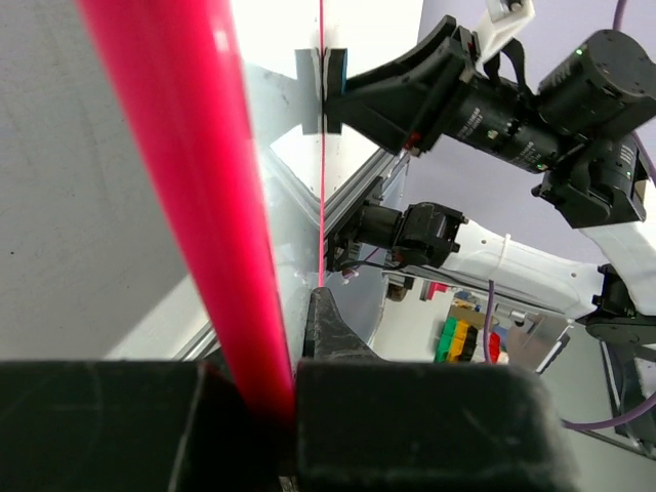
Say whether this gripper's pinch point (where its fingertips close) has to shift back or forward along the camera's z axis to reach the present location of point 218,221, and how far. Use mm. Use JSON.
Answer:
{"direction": "back", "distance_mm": 108}

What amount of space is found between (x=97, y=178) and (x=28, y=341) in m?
0.083

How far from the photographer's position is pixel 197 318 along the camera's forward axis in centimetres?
31.0

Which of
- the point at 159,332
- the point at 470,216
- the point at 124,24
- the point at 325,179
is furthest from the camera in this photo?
the point at 470,216

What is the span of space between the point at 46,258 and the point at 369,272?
2.265 ft

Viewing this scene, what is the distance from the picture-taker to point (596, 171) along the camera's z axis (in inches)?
13.23

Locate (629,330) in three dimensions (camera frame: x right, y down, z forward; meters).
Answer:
(0.375, 0.098, 0.481)

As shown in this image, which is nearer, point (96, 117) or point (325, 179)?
point (96, 117)

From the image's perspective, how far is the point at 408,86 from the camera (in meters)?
0.323

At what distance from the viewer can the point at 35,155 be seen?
165mm

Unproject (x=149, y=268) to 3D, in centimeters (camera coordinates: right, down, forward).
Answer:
(-10.5, 1.1, 24.6)

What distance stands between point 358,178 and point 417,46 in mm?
242

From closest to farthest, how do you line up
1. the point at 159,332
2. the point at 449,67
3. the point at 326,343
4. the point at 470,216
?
the point at 326,343, the point at 159,332, the point at 449,67, the point at 470,216

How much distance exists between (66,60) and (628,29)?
73.8 cm

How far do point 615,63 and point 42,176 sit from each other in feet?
1.183

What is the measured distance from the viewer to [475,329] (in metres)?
3.106

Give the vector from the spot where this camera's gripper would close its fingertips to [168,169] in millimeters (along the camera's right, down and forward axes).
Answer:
(-9, -24, -112)

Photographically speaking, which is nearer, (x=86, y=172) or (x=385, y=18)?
(x=86, y=172)

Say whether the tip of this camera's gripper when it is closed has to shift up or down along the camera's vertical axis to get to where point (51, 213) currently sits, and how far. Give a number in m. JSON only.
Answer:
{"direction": "up", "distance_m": 0.033}

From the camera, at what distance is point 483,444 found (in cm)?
3.1

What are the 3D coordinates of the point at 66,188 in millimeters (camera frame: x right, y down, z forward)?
(-116, -28, 182)

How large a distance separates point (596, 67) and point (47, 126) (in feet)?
1.088

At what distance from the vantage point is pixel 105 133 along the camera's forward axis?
191 millimetres

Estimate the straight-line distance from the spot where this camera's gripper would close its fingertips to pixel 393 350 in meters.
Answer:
3.005

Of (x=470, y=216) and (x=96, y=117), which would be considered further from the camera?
(x=470, y=216)

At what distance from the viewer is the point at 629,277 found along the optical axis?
1.399 ft

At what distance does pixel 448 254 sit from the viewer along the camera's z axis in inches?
21.23
